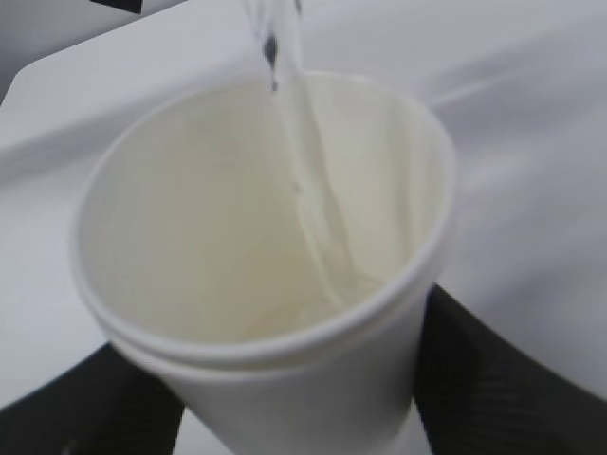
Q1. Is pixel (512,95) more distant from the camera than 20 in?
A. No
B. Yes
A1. A. No

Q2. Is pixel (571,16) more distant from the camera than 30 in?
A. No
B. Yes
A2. A. No

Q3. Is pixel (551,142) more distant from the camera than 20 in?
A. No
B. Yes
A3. A. No

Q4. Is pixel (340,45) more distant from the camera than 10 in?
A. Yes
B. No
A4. A. Yes

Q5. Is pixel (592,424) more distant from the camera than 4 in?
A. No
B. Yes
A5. A. No

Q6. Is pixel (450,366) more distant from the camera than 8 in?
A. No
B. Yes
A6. A. No

